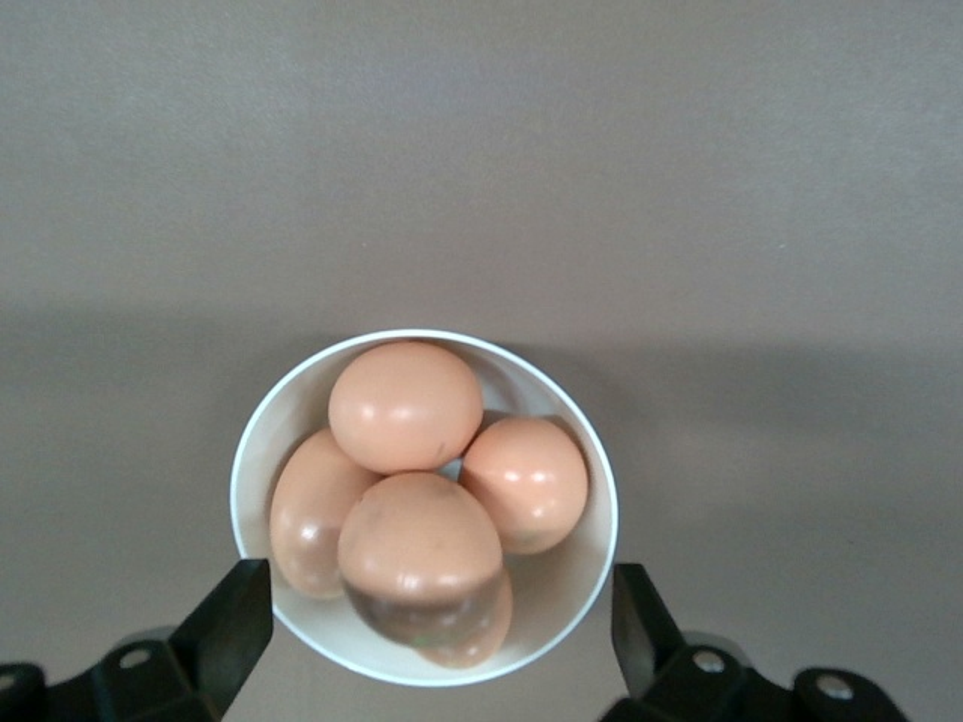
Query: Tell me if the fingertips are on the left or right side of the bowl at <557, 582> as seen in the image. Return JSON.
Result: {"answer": "left"}
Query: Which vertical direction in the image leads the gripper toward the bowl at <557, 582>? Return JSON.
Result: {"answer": "down"}
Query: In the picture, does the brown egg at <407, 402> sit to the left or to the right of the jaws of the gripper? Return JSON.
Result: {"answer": "left"}
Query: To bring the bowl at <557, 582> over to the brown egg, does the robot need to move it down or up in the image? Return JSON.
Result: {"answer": "up"}
